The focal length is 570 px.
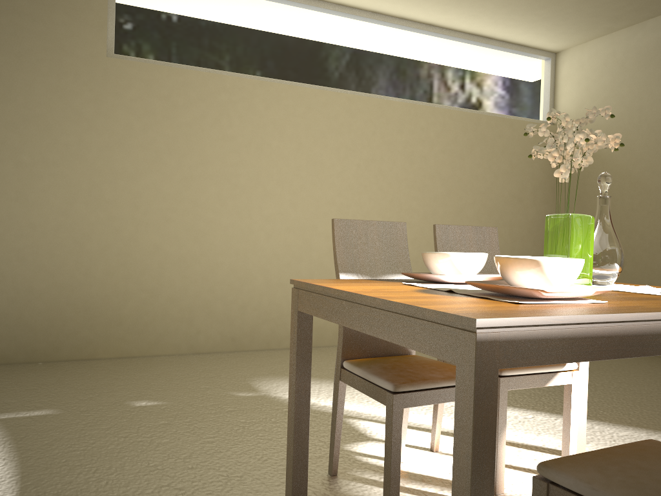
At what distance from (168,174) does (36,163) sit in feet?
2.95

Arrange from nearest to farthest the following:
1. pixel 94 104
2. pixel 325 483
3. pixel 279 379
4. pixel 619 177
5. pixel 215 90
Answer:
pixel 325 483 < pixel 279 379 < pixel 94 104 < pixel 215 90 < pixel 619 177

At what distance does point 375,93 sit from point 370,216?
1133mm

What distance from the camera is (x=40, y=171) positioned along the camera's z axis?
399cm

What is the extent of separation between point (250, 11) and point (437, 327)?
13.7ft

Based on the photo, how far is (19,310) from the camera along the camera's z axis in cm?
396

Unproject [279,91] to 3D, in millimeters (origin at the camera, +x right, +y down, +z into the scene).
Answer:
(-423, -1289, 4715)

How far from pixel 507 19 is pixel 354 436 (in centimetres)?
418

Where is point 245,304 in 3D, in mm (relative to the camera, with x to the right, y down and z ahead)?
(-689, 458, 4646)

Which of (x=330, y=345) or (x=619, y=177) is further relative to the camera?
(x=619, y=177)

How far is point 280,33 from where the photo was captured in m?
4.83

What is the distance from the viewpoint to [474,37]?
566 centimetres

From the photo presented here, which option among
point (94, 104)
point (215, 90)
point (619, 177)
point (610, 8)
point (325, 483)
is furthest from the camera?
point (619, 177)

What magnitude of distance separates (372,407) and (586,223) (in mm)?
1760

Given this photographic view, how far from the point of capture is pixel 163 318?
14.4ft

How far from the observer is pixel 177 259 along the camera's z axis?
441 cm

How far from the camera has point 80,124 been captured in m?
4.10

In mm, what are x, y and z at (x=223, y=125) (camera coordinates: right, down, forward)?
(-850, -967, 4527)

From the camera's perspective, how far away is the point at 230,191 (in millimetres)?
4565

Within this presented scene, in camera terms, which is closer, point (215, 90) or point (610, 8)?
point (215, 90)

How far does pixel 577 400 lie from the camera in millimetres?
2292

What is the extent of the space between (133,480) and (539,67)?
561 cm

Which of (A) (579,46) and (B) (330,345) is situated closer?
(B) (330,345)
